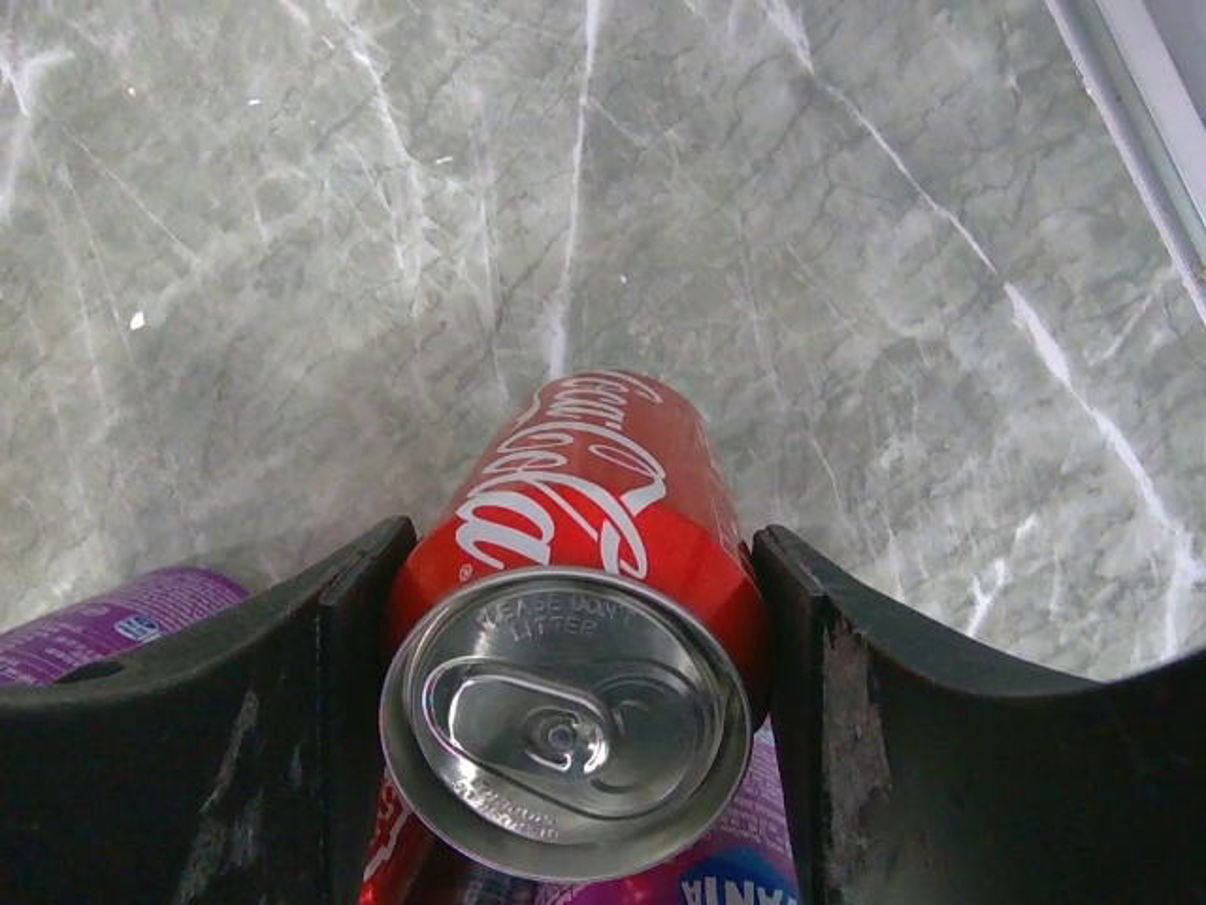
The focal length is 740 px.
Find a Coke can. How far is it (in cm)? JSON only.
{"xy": [579, 679], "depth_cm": 10.3}
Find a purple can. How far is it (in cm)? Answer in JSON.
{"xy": [161, 602], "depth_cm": 20.6}
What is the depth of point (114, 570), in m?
0.24
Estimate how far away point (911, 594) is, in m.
0.22
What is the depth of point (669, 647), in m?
0.10
